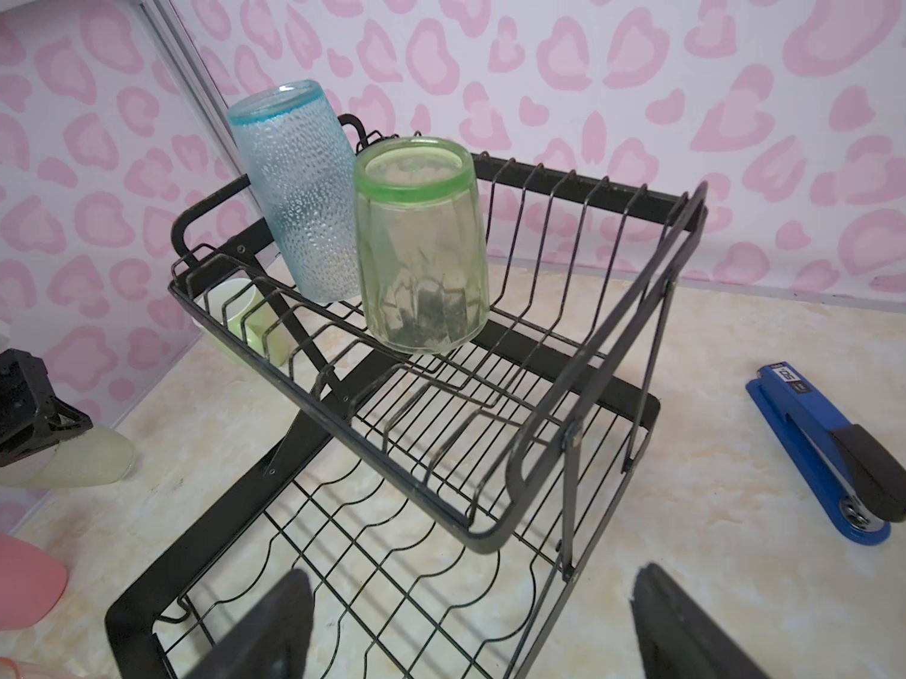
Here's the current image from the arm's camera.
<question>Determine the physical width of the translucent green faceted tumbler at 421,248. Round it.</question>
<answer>7 cm wide.</answer>
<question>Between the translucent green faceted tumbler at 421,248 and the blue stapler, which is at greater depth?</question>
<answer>The blue stapler, it's more distant.</answer>
